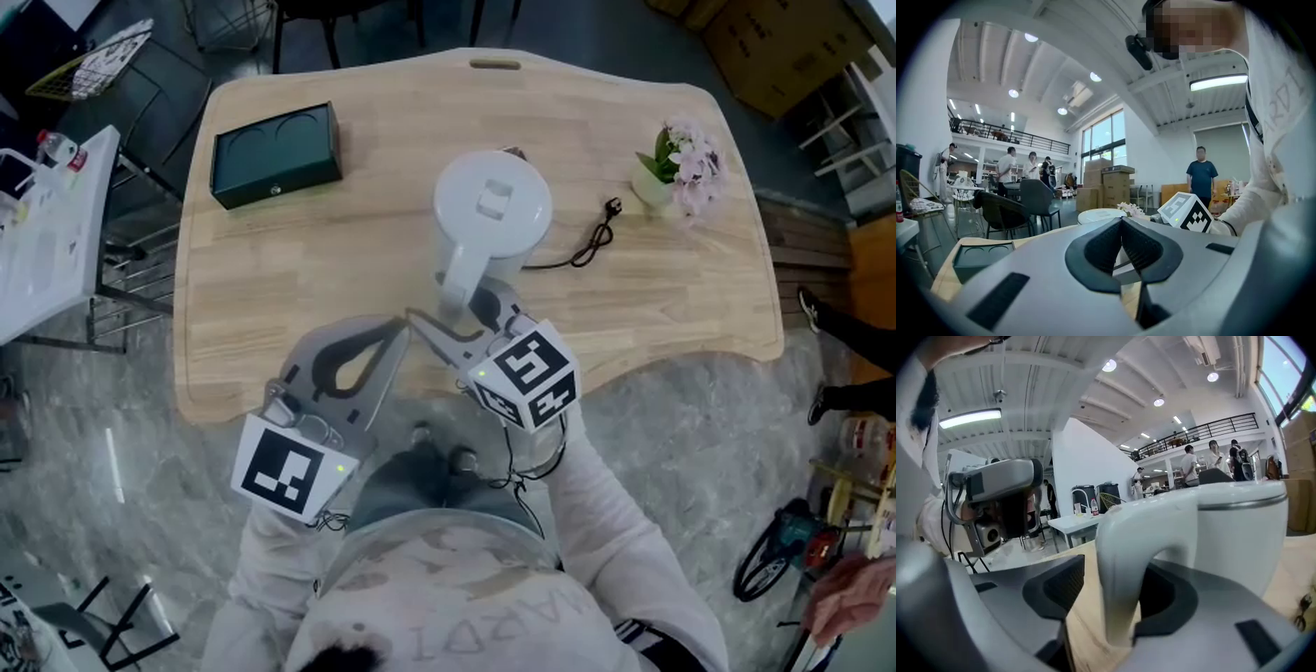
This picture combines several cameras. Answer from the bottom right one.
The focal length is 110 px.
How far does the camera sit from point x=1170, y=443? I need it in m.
5.192

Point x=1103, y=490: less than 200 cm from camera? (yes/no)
No

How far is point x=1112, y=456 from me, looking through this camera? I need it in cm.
400.3

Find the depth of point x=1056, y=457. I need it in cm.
216.9

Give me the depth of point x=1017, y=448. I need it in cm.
267.2

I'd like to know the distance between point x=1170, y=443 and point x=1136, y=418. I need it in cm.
283.7

